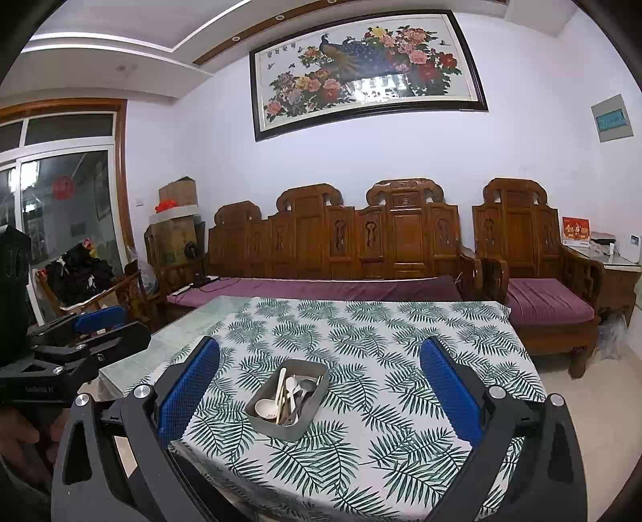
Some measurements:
the spot at pixel (337, 237) distance to camera = 5.7 ft.
the spot at pixel (470, 153) depth from viewpoint = 4.2 ft.
depth at the spot at pixel (149, 355) = 2.4 ft.
d_depth(the spot at pixel (366, 106), the spot at pixel (443, 322)) = 2.3 ft.
depth at the spot at pixel (409, 215) = 5.0 ft.
the spot at pixel (147, 307) depth value = 4.5 ft.
